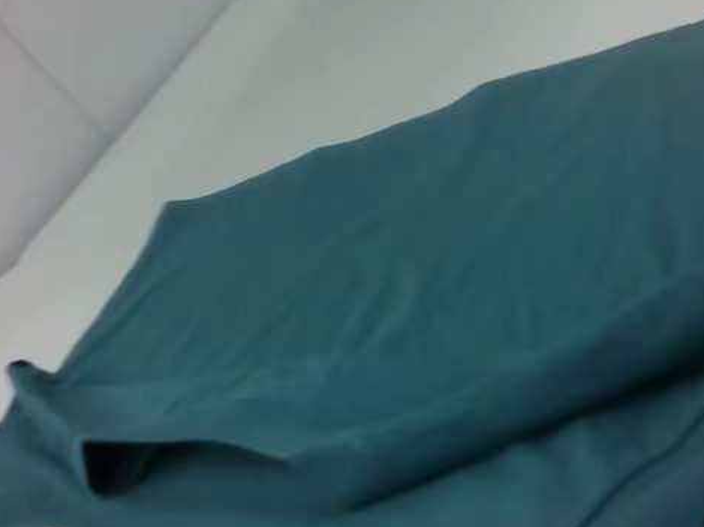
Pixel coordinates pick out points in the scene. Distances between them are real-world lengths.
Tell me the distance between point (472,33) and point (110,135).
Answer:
64.0 centimetres
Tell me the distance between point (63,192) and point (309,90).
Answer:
44.0 centimetres
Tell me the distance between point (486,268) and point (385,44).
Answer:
40.1 centimetres
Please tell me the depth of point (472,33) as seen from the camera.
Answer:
68.2 centimetres
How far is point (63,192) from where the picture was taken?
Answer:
111.7 centimetres
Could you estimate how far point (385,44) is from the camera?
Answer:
78.7 centimetres
